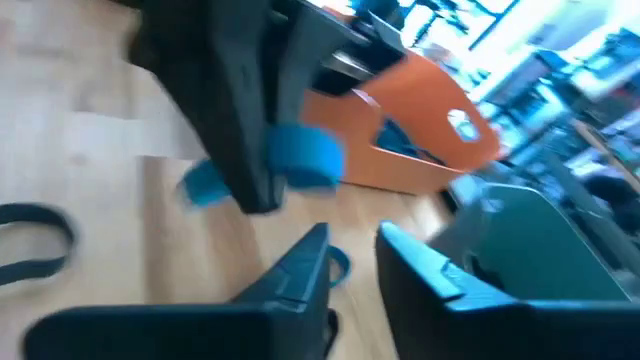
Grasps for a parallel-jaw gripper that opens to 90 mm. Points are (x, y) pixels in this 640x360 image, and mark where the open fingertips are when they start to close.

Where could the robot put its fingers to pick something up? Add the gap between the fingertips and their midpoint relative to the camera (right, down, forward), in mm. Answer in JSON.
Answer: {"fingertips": [[328, 266], [354, 270]], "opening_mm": 30, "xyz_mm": [15, 82, 303]}

